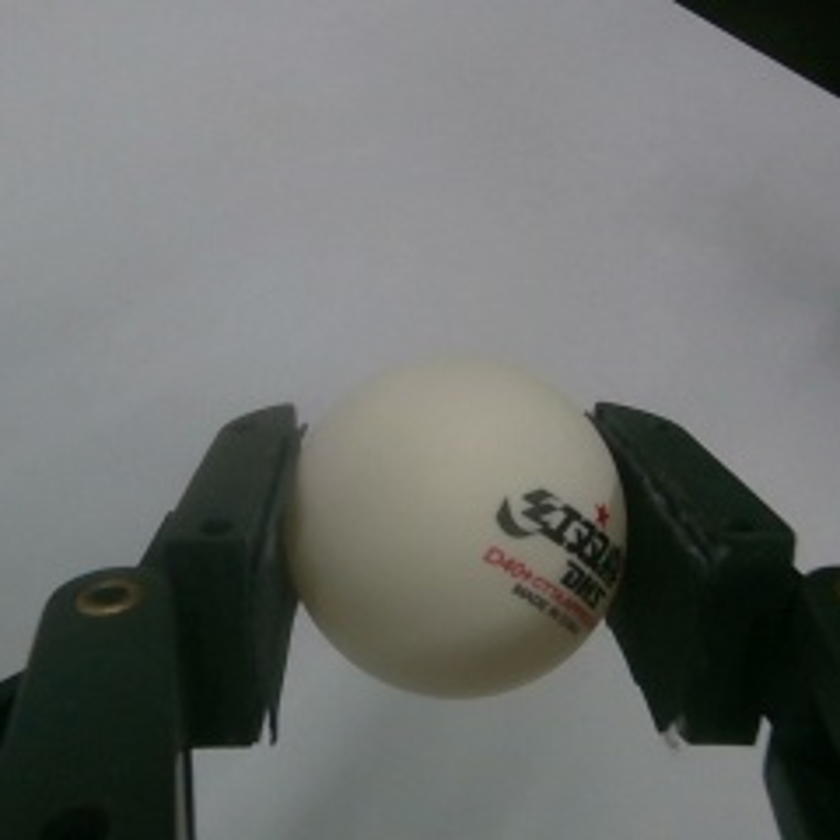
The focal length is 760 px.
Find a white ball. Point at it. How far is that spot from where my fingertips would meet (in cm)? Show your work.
Where the fingertips would meet: at (436, 471), depth ≈ 11.4 cm
White ball: at (456, 512), depth ≈ 6.8 cm
Forward = object depth - fingertip depth = 6.8 - 11.4 = -4.6 cm
Right of the fingertips ≈ -0.2 cm
Down from the fingertips ≈ 0.1 cm
Total distance = √(forward² + right² + down²) = √((-4.6)² + (-0.2)² + 0.1²) = 4.6 cm
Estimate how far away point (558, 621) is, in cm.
7.0
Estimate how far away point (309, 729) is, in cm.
17.3
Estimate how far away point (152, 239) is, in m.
0.248
